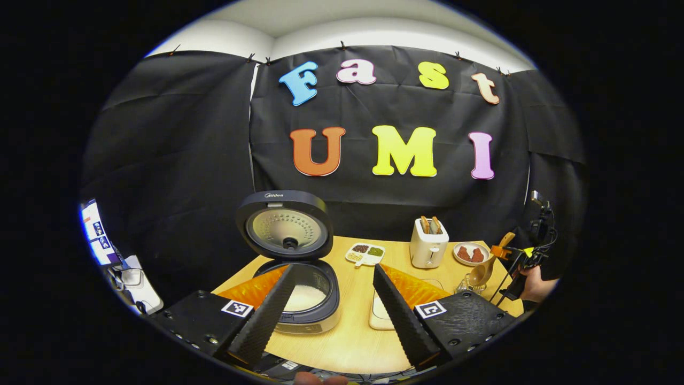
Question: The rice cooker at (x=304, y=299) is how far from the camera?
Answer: About 0.372m.

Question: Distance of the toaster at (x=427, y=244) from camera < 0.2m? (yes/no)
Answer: No.

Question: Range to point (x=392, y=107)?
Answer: About 0.764m.

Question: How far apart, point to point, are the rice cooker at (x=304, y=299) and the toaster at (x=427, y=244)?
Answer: About 0.440m.

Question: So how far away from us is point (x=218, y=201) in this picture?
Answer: About 0.772m.

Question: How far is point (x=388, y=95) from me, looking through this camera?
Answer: About 0.752m.

